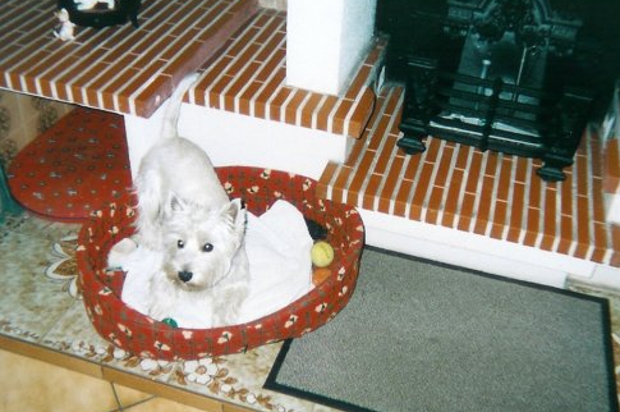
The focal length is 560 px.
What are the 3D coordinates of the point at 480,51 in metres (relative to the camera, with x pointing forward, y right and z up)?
(3.11, 0.96, 0.87)

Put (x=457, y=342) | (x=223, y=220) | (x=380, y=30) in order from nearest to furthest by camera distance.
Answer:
(x=223, y=220) < (x=457, y=342) < (x=380, y=30)

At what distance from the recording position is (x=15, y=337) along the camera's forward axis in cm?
286

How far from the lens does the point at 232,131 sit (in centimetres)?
336

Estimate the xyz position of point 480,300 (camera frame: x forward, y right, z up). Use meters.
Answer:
(3.16, 0.97, -0.54)

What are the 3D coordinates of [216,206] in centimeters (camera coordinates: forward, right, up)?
(285, -48, 0)

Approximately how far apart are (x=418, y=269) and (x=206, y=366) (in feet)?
4.45

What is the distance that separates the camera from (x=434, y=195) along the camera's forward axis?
3005 millimetres

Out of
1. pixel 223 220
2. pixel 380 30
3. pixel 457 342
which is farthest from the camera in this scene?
pixel 380 30

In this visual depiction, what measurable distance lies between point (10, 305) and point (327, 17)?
2.27 m

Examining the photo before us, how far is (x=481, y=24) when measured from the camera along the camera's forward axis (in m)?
2.90

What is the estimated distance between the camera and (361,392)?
2.68 m

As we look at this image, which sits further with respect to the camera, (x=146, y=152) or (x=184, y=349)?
(x=146, y=152)

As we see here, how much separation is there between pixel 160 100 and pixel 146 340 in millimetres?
1385

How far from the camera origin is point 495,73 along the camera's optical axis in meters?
3.13

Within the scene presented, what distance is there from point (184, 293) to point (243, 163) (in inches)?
39.4

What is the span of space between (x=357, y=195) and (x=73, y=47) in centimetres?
198

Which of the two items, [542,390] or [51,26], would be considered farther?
[51,26]

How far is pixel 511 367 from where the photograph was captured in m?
2.83

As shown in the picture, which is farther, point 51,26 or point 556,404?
point 51,26

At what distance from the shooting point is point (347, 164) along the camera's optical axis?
10.5ft

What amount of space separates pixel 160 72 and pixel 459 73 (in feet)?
5.63

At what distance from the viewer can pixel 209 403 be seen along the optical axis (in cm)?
263
